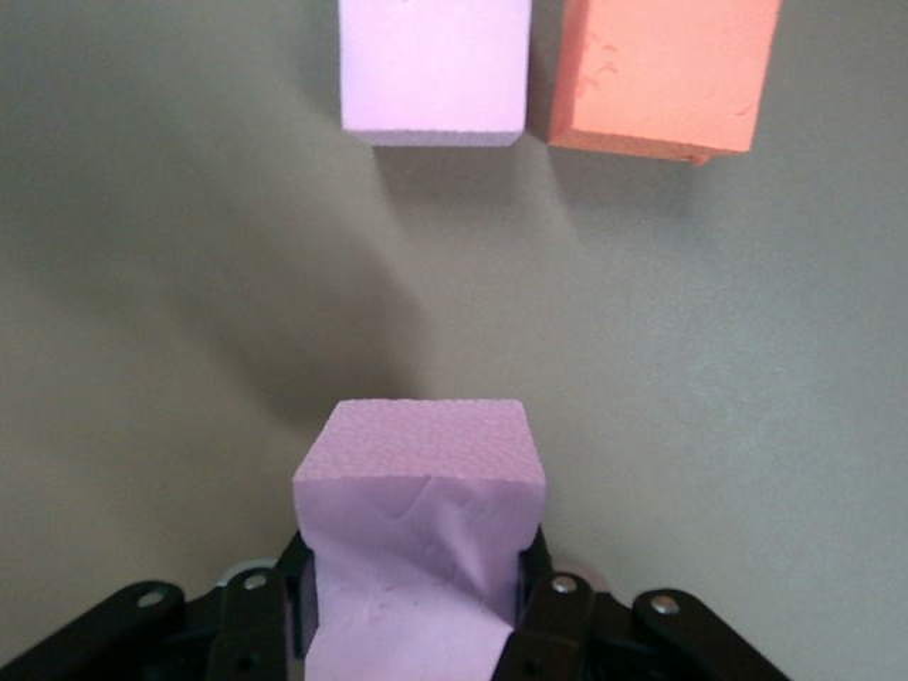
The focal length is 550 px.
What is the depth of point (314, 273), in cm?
24.9
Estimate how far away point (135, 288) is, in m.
0.252
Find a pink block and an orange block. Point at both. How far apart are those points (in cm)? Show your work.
Pink block: at (434, 68), depth: about 17.4 cm
Orange block: at (664, 71), depth: about 17.4 cm
Gap across the image: about 7.3 cm
Depth gap = 17.4 - 17.4 = 0.0 cm
Straight-line distance = sqrt(gap across the image^2 + depth gap^2) = sqrt(7.3^2 + 0.0^2) = 7.3 cm
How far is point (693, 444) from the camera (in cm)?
27.0
